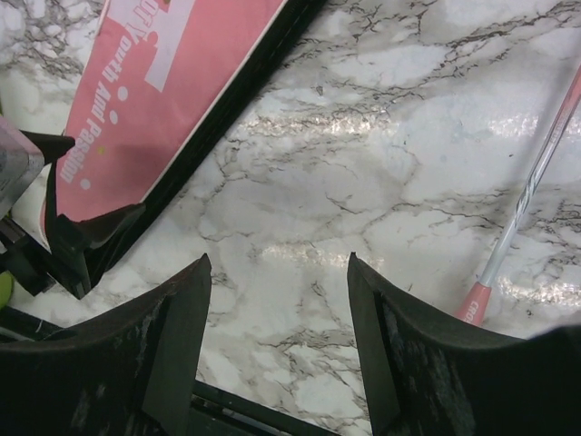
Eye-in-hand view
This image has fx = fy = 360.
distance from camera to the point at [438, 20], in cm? Maybe 22.3 cm.
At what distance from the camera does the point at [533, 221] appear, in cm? 21.8 cm.
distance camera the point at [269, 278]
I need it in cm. I'd say 30.1 cm.
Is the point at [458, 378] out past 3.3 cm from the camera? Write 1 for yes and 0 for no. 1
